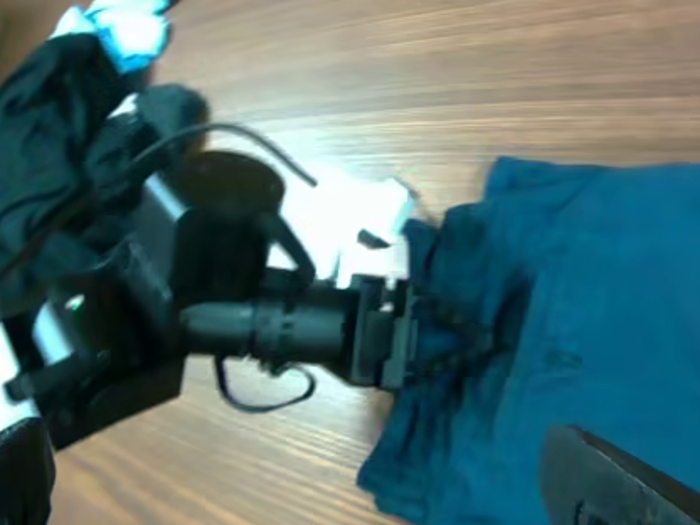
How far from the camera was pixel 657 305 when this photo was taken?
0.35m

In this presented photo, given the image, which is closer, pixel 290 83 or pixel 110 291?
pixel 110 291

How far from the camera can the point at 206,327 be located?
297mm

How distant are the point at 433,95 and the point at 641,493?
1.407ft

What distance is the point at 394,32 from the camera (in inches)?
19.52

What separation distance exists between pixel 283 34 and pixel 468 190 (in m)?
0.28

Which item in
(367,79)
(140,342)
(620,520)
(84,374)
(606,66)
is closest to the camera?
(620,520)

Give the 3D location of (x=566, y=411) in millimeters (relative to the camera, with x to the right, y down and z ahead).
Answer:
(138, 95, 364)

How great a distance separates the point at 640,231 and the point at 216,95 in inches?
17.07

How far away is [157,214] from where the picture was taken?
25.9 cm

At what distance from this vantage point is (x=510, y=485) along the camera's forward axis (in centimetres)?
36.9

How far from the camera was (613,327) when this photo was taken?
360mm

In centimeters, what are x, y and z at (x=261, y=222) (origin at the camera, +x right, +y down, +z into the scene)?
(-4.4, -2.0, 27.0)

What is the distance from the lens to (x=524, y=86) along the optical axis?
429 millimetres

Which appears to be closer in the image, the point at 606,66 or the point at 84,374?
the point at 84,374

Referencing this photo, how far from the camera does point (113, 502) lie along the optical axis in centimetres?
53.7

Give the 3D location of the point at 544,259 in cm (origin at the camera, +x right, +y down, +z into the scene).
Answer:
(13.2, -0.2, 38.4)

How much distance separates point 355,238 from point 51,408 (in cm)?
19.7

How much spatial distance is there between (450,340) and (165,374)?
0.20 m

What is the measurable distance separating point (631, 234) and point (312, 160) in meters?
0.27

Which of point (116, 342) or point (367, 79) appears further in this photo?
point (367, 79)

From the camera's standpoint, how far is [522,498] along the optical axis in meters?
0.36

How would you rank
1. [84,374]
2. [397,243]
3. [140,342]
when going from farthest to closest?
[397,243] > [140,342] > [84,374]
